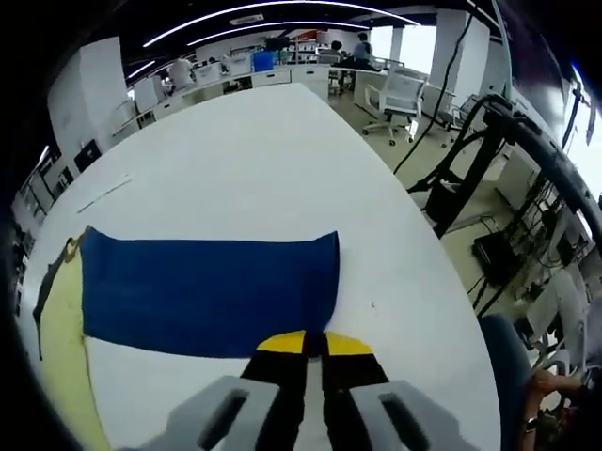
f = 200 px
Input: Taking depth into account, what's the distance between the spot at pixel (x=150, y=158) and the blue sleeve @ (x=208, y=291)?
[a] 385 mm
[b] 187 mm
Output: a
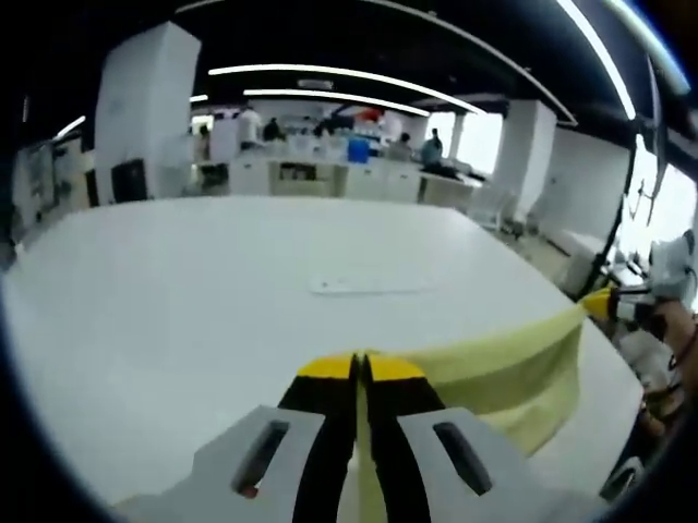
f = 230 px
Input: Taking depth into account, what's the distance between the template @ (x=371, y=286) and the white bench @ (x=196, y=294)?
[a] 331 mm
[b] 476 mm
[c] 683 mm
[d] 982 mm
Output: a
